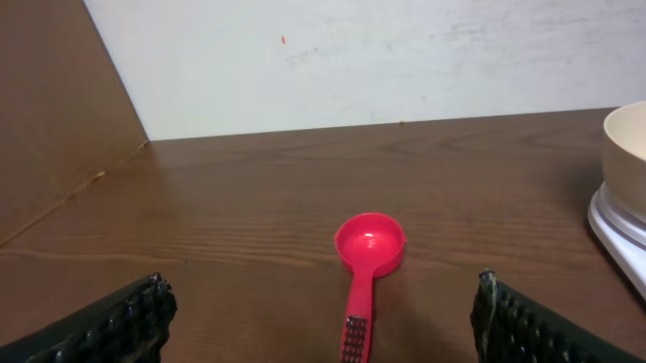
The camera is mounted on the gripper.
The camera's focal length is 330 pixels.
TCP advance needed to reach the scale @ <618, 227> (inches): 6.2
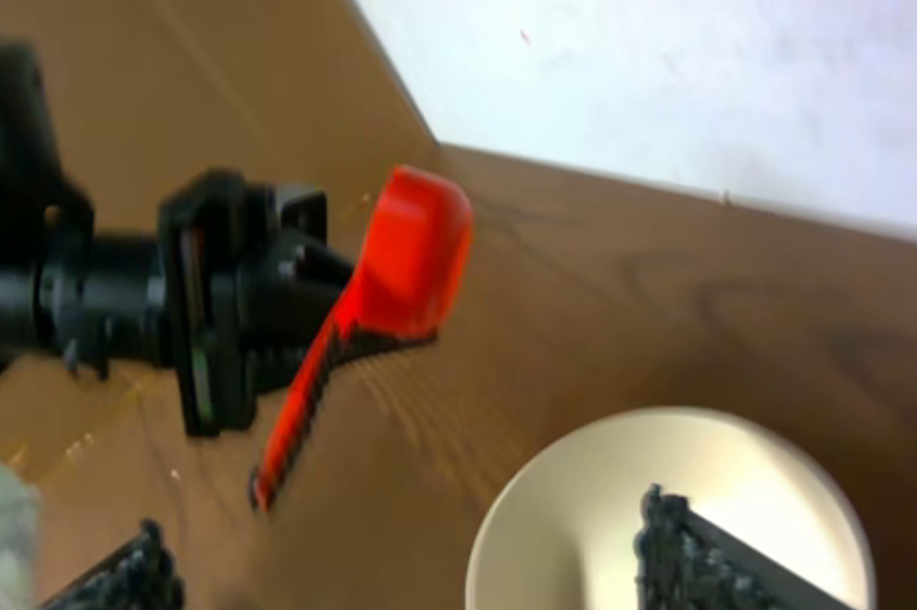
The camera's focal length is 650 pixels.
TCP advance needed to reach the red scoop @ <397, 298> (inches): 5.4
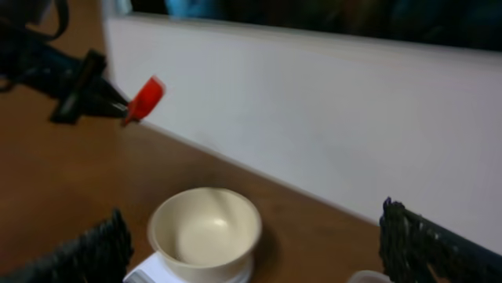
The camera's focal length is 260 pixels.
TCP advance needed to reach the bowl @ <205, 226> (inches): 11.1
